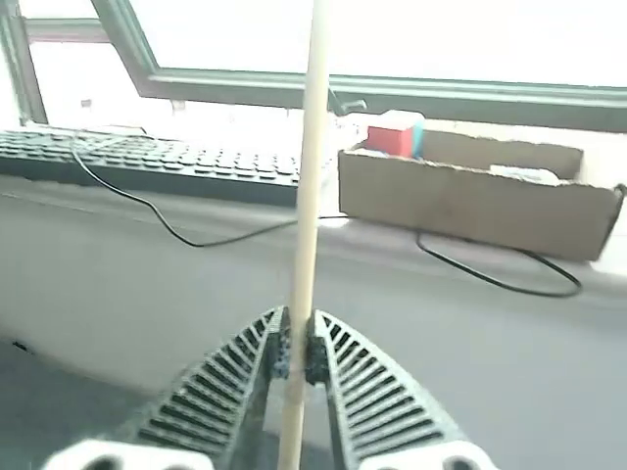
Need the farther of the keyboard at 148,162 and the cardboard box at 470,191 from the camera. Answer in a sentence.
Of the keyboard at 148,162 and the cardboard box at 470,191, the more distant from the viewpoint is the keyboard.
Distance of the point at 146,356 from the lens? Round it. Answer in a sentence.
From the lens, the point at 146,356 is about 21 inches away.
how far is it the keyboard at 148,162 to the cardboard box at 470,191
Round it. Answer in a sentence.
The distance of the keyboard at 148,162 from the cardboard box at 470,191 is about 11 inches.
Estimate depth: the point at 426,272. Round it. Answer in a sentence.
The distance between the lens and the point at 426,272 is 13 inches.
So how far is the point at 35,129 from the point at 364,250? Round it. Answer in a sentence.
The Euclidean distance from the point at 35,129 to the point at 364,250 measures 19 inches.
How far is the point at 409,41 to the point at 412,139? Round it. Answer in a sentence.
Measured point to point, the point at 409,41 and the point at 412,139 are 14 inches apart.
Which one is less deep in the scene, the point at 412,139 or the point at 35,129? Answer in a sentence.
The nearer to the camera, of the point at 412,139 and the point at 35,129, is the point at 412,139.
